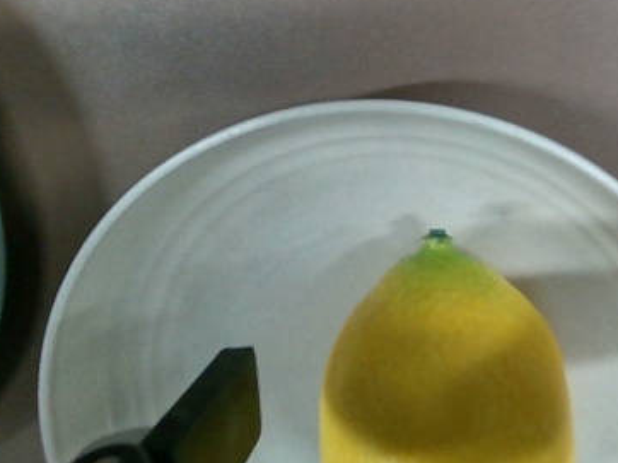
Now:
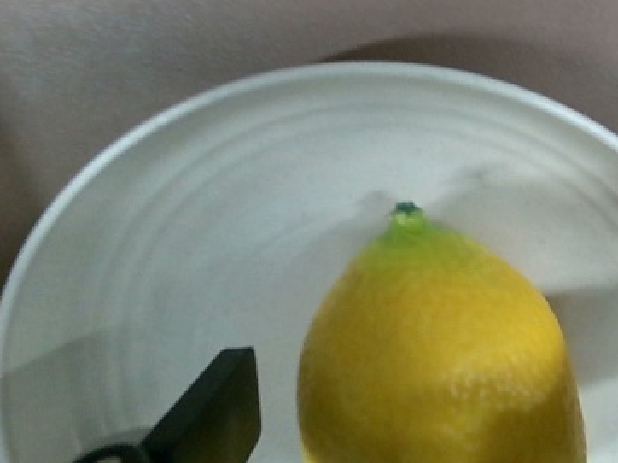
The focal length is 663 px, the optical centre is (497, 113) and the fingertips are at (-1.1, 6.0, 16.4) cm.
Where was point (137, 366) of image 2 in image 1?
[169, 348]
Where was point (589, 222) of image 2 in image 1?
[596, 266]
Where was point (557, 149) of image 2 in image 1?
[576, 197]
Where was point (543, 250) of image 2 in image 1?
[554, 286]
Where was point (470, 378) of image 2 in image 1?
[484, 392]
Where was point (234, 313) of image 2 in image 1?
[266, 308]
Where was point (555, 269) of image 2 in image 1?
[561, 303]
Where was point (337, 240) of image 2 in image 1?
[369, 253]
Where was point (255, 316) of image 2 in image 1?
[285, 314]
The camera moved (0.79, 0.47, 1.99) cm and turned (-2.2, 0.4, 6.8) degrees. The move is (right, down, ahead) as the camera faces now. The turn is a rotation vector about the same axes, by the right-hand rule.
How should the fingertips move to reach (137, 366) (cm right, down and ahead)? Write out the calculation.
In image 1: (169, 348)
Lens distortion: small
Without the rotation = (169, 348) rotated by (2.2, -0.4, -6.8) degrees = (196, 357)
Parallax in x = 196 - 137 = 59 px
Pixels from centre = 196 - 497 = -301 px
Depth = (focal length · move right - pixels from centre · move ahead) / parallax = (663 · 0.79 - (-301) · 1.99) / 59 = (523.77 - (-598.99)) / 59 = 1122.76 / 59 = 19.0 cm
Right of the camera = (x - centre x) · depth / focal length = (137 - 497) · 19.0 / 663 = -10.3 cm
Down from the camera = (y - centre y) · depth / focal length = (366 - 113) · 19.0 / 663 = 7.3 cm
From the fingertips = (right, down, depth) - fingertips = (-10.3, 7.3, 19.0) - (-1.1, 6.0, 16.4) = (-9.2, 1.3, 2.6) cm
Between the fingers? no
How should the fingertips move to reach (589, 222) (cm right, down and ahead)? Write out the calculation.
In image 1: (596, 266)
Lens distortion: small
Without the rotation = (596, 266) rotated by (2.2, -0.4, -6.8) degrees = (606, 227)
Parallax in x = 606 - 589 = 17 px
Pixels from centre = 606 - 497 = 109 px
Depth = (focal length · move right - pixels from centre · move ahead) / parallax = (663 · 0.79 - 109 · 1.99) / 17 = (523.77 - 216.91) / 17 = 306.86 / 17 = 18.1 cm
Right of the camera = (x - centre x) · depth / focal length = (589 - 497) · 18.1 / 663 = 2.5 cm
Down from the camera = (y - centre y) · depth / focal length = (222 - 113) · 18.1 / 663 = 3.0 cm
From the fingertips = (right, down, depth) - fingertips = (2.5, 3.0, 18.1) - (-1.1, 6.0, 16.4) = (3.6, -3.0, 1.7) cm
Between the fingers? no
